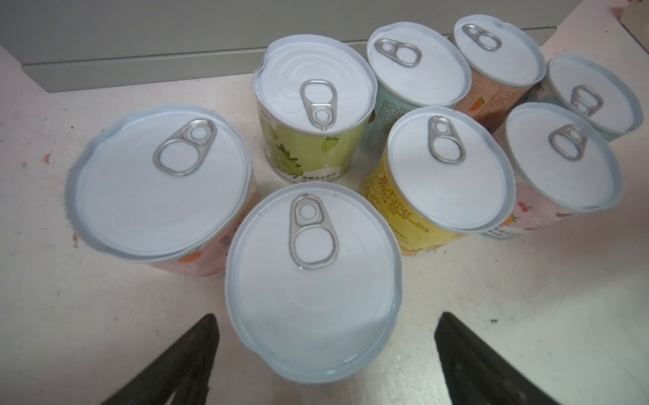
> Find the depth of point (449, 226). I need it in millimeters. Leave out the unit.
114
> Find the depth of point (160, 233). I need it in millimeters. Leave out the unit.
94
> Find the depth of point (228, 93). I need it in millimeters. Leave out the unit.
201
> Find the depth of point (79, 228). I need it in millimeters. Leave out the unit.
90
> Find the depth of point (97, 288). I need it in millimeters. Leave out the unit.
134
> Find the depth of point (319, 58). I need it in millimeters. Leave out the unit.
145
